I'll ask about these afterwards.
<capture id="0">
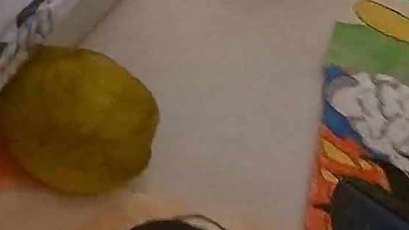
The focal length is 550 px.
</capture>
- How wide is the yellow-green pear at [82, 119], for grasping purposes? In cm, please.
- That'd be about 5.9 cm.
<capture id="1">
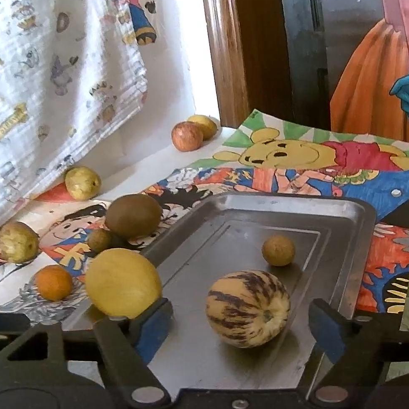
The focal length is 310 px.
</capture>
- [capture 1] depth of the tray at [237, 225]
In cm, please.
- That's 33.9 cm.
